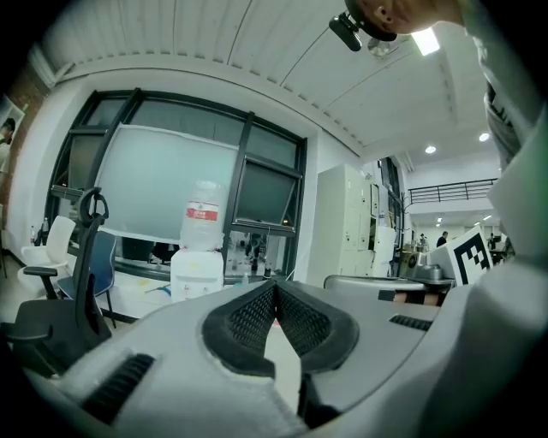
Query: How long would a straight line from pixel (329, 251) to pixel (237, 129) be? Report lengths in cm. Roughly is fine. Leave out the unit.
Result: 187
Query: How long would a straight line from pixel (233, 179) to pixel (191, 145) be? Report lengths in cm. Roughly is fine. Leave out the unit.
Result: 65
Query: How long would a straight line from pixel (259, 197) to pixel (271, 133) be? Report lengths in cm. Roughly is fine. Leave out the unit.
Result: 101
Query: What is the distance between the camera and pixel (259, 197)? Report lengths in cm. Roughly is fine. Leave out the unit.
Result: 167
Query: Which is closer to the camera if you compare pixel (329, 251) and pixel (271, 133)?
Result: pixel (329, 251)
